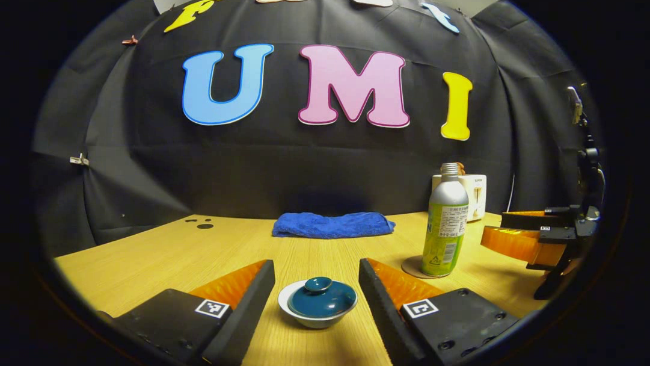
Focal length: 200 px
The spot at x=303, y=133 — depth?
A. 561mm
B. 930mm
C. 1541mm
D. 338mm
A
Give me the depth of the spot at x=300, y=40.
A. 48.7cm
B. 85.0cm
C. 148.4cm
A
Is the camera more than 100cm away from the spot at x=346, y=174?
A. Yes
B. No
B
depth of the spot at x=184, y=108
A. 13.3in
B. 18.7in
B
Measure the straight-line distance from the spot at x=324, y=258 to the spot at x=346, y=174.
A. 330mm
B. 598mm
A
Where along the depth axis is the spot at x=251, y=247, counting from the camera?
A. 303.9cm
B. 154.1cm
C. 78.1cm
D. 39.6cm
D
